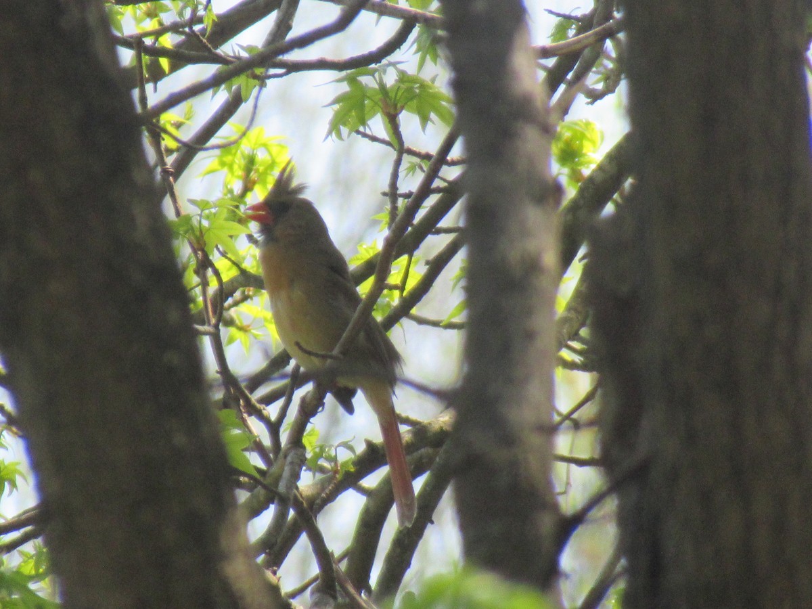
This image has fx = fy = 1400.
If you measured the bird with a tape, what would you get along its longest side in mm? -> 210mm
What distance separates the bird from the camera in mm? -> 838mm
